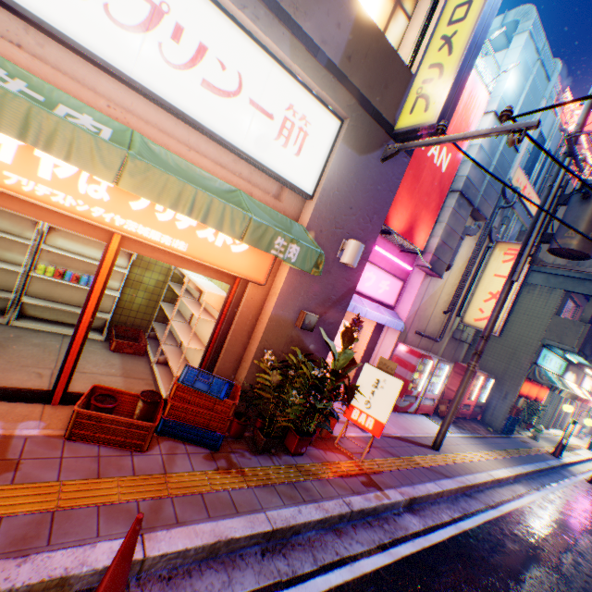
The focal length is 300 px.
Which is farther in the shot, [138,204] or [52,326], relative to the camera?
[52,326]

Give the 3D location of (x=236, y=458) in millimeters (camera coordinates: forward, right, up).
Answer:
(4273, -861, -2344)

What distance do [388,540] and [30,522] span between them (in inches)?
166

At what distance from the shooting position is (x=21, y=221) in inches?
211

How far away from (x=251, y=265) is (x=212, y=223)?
148 cm

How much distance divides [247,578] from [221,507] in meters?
0.69

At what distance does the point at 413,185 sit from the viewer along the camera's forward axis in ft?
26.7

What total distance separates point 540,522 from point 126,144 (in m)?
10.3

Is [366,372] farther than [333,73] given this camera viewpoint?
Yes

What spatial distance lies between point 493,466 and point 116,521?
30.6 feet

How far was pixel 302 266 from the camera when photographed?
4039mm

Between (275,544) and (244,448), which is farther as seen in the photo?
(244,448)

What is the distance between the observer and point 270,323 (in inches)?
193

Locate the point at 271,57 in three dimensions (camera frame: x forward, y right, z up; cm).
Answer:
(394, -33, 317)

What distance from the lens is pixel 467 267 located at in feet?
35.4

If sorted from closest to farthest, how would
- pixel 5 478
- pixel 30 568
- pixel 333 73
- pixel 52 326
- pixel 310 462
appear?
pixel 30 568 → pixel 5 478 → pixel 333 73 → pixel 310 462 → pixel 52 326

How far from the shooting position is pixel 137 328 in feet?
22.6

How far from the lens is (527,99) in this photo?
955 centimetres

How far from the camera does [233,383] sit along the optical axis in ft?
15.0

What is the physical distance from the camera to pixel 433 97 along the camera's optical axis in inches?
186

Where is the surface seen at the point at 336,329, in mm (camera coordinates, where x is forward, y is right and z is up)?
(5750, 782, -656)

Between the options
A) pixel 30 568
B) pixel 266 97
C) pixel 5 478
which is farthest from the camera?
pixel 266 97

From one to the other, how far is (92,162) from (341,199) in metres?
3.55
